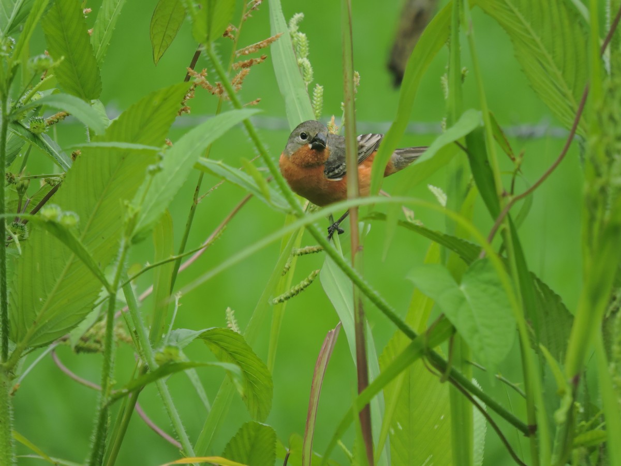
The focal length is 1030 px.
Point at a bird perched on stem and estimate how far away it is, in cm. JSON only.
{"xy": [328, 164], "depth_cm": 60.3}
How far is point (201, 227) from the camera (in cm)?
64.5
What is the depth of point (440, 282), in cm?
29.1
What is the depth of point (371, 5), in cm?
80.8
